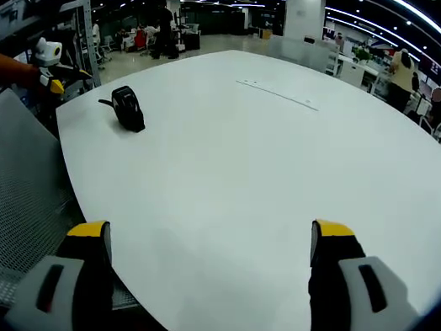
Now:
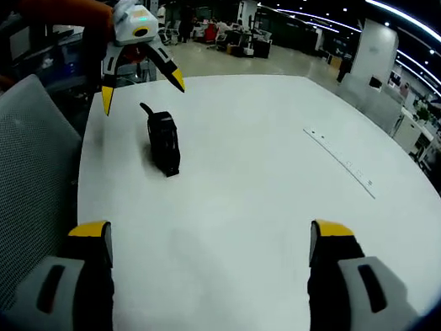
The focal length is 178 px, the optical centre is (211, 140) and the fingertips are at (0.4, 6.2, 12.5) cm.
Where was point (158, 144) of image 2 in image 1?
[124, 110]
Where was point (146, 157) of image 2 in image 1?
[117, 127]
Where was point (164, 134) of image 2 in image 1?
[127, 98]
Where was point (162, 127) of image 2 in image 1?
[124, 95]
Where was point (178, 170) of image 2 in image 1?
[144, 125]
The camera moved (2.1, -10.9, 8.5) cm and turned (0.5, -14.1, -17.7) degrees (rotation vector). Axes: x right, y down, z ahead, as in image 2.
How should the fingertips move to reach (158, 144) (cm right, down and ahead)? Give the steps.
In image 1: (124, 110)
Lens distortion: too large to triangulate
Depth by eye ≈ 29.0 cm
Right of the camera ≈ -8.9 cm
Down from the camera ≈ 0.7 cm
Offset = (right, down, depth) - fingertips = (-8.9, 0.7, 29.0) - (0.4, 6.2, 12.5) = (-9.3, -5.5, 16.5) cm
Between the fingers? no
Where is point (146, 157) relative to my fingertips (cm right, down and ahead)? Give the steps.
In image 1: (117, 127)
Lens distortion: too large to triangulate
Depth by eye ≈ 33.2 cm
Right of the camera ≈ -12.7 cm
Down from the camera ≈ 3.3 cm
Offset = (right, down, depth) - fingertips = (-12.7, 3.3, 33.2) - (0.4, 6.2, 12.5) = (-13.1, -2.9, 20.7) cm
Between the fingers? no
